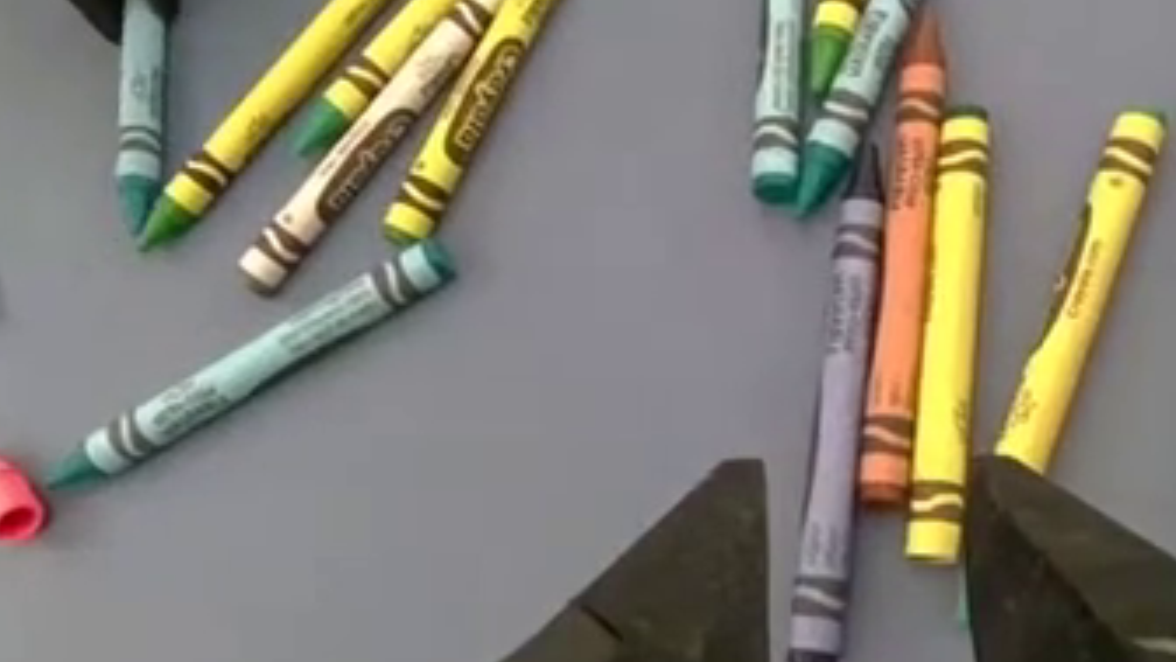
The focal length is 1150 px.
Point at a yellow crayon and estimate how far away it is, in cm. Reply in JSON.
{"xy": [960, 162], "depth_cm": 19.8}
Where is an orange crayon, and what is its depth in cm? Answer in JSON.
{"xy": [890, 404], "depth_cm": 18.6}
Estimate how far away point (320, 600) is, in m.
0.20
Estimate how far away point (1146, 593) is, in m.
0.08
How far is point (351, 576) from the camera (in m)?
0.20
